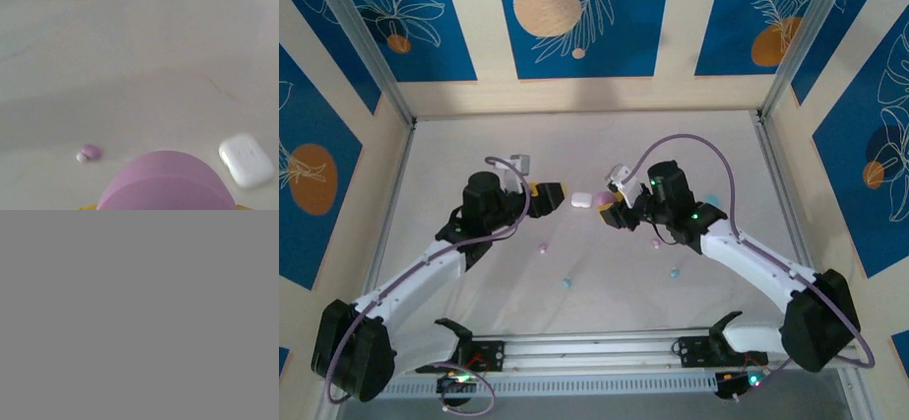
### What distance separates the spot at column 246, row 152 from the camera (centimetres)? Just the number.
28.9

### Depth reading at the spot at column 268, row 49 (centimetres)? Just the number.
40.9

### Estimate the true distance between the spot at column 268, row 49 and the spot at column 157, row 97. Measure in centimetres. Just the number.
19.1

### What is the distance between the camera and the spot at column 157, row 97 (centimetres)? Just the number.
37.5

